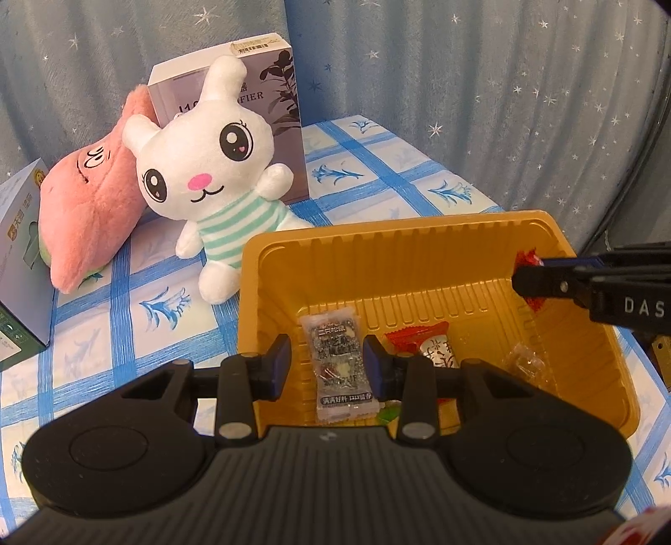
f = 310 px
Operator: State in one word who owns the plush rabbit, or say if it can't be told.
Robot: Unknown
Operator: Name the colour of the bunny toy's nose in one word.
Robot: Pink
Operator: Checking: how far is the white plush rabbit at [209, 176] from the spot at [479, 216]? Round it. Spell it out.
Robot: Twenty-one centimetres.
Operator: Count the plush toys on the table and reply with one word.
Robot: Two
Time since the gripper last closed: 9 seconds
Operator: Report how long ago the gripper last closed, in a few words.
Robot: 9 seconds ago
